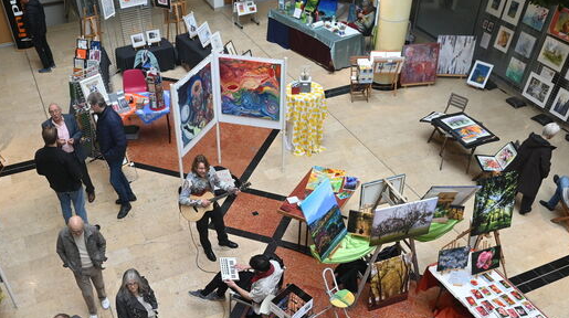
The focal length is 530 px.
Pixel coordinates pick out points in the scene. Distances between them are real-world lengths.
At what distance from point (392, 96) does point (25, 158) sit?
7449 millimetres

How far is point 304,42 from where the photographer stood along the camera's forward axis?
12.9 meters

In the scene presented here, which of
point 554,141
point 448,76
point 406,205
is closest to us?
point 406,205

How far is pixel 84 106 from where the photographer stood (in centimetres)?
870

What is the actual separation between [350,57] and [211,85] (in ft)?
14.8

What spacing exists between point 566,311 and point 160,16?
40.5ft

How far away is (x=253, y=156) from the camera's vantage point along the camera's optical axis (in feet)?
31.6

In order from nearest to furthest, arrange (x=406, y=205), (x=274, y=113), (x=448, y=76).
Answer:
(x=406, y=205) → (x=274, y=113) → (x=448, y=76)

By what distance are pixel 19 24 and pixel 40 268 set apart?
780 cm

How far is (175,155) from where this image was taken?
9.65 metres

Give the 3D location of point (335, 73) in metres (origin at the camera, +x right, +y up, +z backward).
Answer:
(1.18, 1.99, -12.49)

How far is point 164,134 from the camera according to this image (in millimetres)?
10170

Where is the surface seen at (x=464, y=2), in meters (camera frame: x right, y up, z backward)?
(4.20, 3.64, -12.62)

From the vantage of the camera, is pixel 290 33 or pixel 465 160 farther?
pixel 290 33

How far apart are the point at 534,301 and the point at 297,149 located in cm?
456

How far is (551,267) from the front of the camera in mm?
7623

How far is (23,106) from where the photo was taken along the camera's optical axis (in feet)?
35.5

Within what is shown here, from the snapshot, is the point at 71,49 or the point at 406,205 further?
the point at 71,49

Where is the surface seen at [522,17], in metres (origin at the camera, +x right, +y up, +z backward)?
(4.88, 2.92, -11.13)

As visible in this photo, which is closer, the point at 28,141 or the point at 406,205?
the point at 406,205

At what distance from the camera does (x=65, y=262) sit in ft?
19.7

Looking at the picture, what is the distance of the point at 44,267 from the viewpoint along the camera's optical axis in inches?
286

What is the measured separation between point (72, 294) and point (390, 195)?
4.32 m
